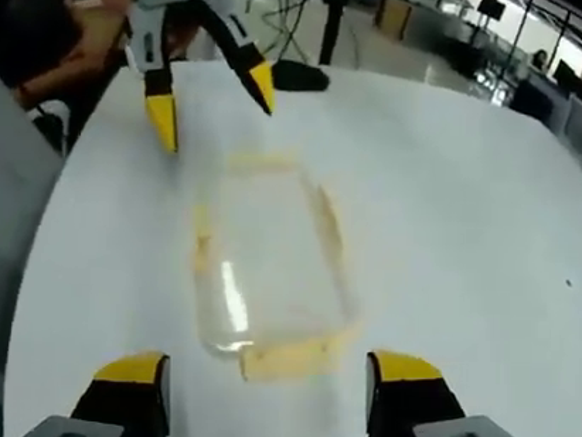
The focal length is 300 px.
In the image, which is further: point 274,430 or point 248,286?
point 248,286

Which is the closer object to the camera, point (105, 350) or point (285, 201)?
point (105, 350)

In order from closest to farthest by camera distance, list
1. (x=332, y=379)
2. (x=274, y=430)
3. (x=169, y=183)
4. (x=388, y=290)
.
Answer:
(x=274, y=430)
(x=332, y=379)
(x=388, y=290)
(x=169, y=183)

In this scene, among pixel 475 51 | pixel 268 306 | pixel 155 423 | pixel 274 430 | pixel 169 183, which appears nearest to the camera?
pixel 155 423

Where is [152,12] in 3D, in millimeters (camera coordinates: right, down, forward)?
(-109, -168, 179)

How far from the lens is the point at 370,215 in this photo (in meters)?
0.274

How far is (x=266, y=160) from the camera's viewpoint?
0.982 ft

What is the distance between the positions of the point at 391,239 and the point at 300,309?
0.360 ft

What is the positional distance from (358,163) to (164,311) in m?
0.249

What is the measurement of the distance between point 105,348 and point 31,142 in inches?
8.98

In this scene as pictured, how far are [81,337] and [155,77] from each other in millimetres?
204

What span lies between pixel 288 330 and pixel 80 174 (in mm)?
249

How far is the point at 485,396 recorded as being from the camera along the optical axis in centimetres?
17.0

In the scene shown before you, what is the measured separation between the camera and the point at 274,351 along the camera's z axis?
0.179m

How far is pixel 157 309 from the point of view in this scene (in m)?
0.182

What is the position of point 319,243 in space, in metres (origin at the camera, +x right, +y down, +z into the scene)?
(0.023, 0.021, 0.242)

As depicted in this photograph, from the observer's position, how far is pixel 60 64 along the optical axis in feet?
1.530

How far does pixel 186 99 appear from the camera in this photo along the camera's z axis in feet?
1.183

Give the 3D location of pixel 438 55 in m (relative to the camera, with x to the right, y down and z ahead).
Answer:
(2.503, -2.660, 3.988)

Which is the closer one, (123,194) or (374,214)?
(123,194)

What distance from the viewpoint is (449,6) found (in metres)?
3.573

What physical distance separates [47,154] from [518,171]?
0.699m

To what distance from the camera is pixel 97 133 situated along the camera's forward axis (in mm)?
290
